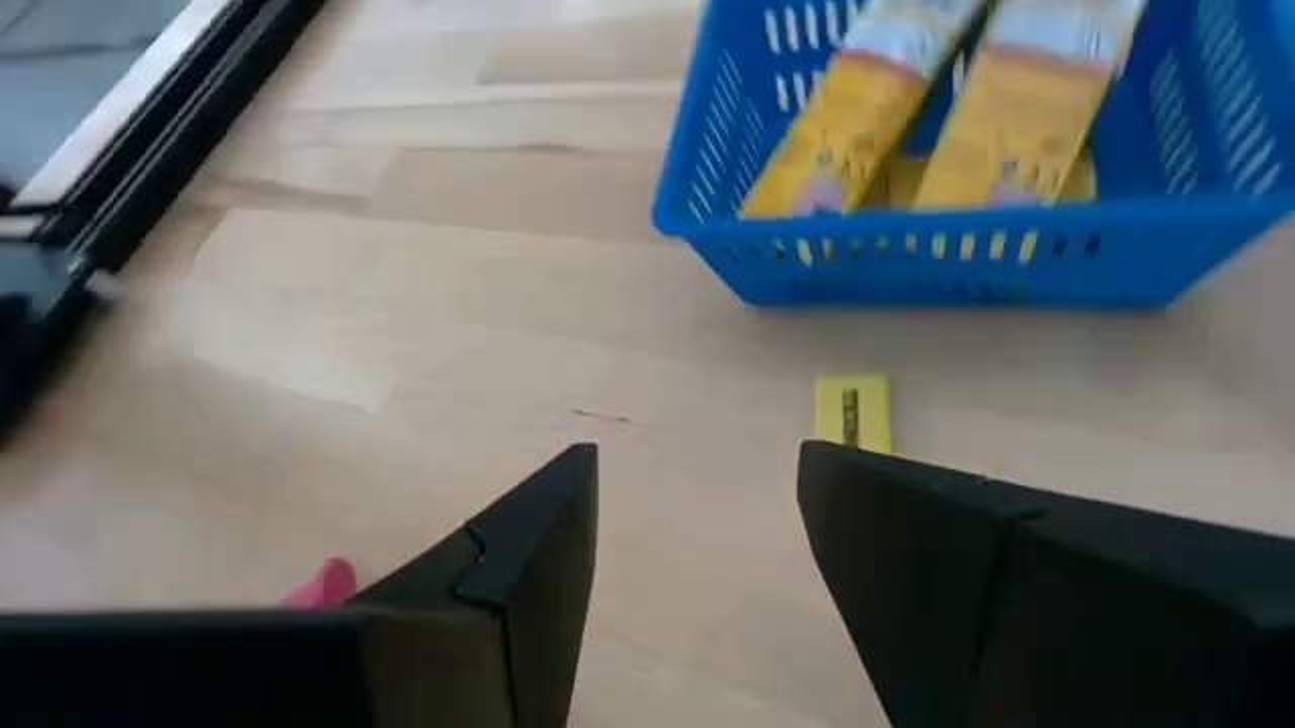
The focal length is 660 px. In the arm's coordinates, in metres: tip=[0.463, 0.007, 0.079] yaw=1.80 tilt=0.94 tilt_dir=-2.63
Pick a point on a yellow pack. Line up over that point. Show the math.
Yellow pack: pixel (1055, 49)
Where the gripper would land: (799, 585)
Gap right in the picture ~ 0.096 m
Gap up in the picture ~ 0.136 m
Picture right, in the arm's axes = (cos(yaw), sin(yaw)) = (cos(1.80), sin(1.80)) = (-0.227, 0.974)
Picture up, in the arm's axes = (-sin(yaw), cos(yaw)) = (-0.974, -0.227)
Move = gap right * picture right + gap up * picture up = 0.096 * (-0.227, 0.974) + 0.136 * (-0.974, -0.227) = (-0.154, 0.063) m
Goal = tip + move = (0.463, 0.007) + (-0.154, 0.063) = (0.309, 0.070) m
Distance to move = sqrt((-0.154)**2 + 0.063**2) = 0.166 m
Lined up before the move (within 0.02 m)? 0.166 >= 0.02, so no
